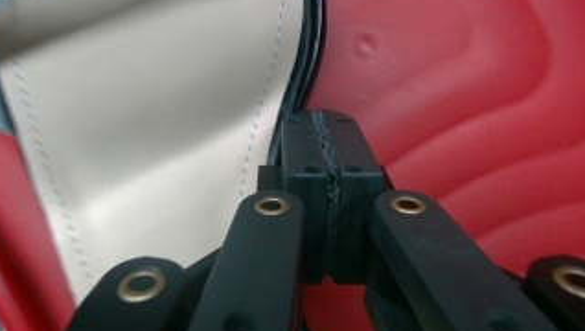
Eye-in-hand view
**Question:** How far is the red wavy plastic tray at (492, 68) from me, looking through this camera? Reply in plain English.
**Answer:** 11.8 centimeters, roughly.

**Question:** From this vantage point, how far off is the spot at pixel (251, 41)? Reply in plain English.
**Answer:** Approximately 9.9 centimeters.

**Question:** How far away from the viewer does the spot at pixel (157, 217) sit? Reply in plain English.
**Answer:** 10.5 centimeters.

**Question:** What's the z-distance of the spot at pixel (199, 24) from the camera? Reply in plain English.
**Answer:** Its depth is about 9.8 centimeters.

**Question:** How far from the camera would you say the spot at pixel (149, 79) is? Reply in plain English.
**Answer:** 9.9 centimeters, roughly.

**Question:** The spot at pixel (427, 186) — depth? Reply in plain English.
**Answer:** Close to 12.3 centimeters.

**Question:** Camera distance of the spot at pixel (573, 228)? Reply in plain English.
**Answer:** I'd say 12.8 centimeters.

